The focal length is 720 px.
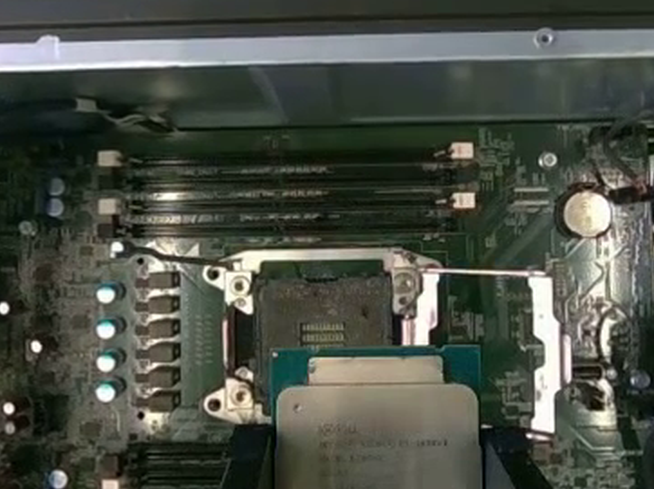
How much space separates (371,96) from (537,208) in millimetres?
99

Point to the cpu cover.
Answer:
(548,350)

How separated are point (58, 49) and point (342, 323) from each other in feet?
0.59

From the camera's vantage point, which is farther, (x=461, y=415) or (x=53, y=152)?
(x=53, y=152)

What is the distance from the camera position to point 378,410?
0.512 ft

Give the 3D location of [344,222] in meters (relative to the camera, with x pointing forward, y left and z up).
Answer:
(0.310, -0.007, 0.010)

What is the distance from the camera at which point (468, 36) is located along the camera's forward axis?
6.36 inches

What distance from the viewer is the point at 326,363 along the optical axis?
158 millimetres

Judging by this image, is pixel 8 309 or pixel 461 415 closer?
pixel 461 415

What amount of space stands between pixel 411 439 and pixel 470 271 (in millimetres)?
162

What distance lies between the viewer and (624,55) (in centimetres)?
16.1

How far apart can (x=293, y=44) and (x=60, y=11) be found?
0.181ft

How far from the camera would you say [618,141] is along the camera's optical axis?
1.008 ft

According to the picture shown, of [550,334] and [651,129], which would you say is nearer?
[550,334]

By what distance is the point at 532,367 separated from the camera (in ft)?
0.98

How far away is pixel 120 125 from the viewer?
303 mm

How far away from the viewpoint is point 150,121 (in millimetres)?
306

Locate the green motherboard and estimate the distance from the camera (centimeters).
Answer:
[47,334], 31.5 centimeters

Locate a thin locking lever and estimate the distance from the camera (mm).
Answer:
(488, 273), 309 mm

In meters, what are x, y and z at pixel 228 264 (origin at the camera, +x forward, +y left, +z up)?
(0.307, 0.042, -0.008)
